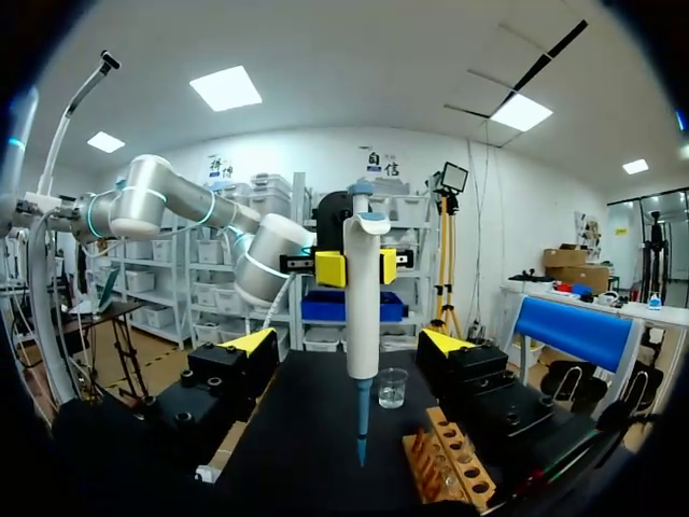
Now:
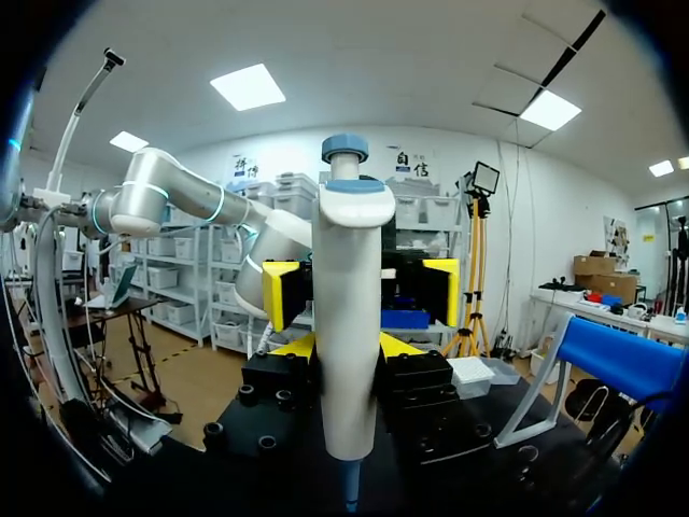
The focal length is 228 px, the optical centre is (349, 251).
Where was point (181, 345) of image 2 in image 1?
[162, 348]
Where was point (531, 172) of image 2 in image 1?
[500, 171]
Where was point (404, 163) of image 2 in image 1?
[375, 163]
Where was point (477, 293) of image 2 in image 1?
[448, 286]
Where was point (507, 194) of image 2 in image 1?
[476, 191]
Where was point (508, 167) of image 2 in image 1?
[477, 166]
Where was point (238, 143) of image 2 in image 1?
[213, 144]
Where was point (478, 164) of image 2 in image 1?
[447, 164]
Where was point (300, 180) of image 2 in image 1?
[275, 181]
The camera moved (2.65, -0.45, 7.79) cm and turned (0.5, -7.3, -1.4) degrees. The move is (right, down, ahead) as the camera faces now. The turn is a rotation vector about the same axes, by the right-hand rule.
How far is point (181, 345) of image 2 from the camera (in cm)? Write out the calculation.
Same point in image 1: (162, 348)
Lens distortion: too large to triangulate
Depth by eye ≈ 186.3 cm
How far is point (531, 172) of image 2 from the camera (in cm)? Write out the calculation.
Same point in image 1: (500, 171)
Lens distortion: too large to triangulate
Depth by eye ≈ 211.6 cm
